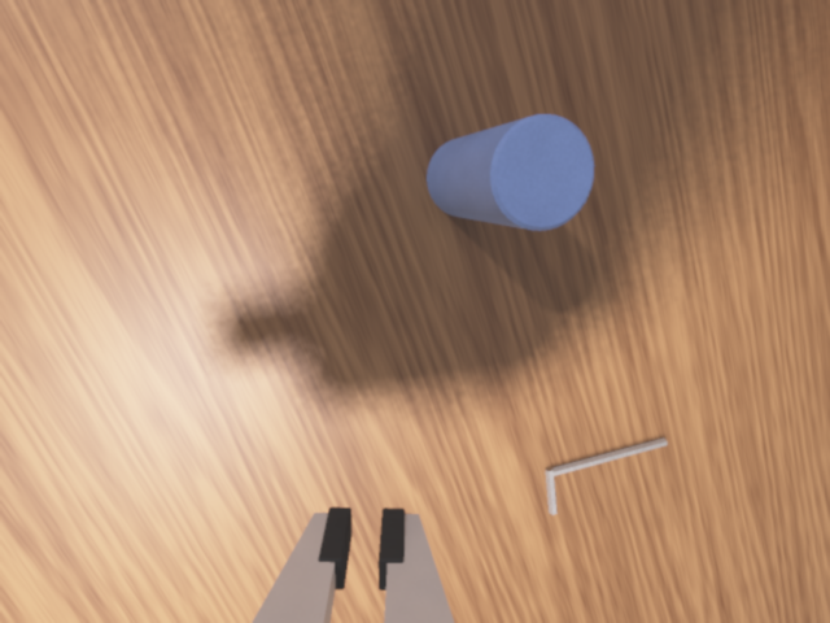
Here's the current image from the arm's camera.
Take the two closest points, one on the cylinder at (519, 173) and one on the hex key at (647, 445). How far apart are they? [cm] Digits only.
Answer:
12
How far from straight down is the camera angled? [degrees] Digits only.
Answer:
18
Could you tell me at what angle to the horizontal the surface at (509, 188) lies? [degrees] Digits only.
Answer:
0
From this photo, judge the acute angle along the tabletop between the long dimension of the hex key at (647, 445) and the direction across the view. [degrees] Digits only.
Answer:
8
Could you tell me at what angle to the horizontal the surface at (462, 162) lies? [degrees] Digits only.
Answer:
90
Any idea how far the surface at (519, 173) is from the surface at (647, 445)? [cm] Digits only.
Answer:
17
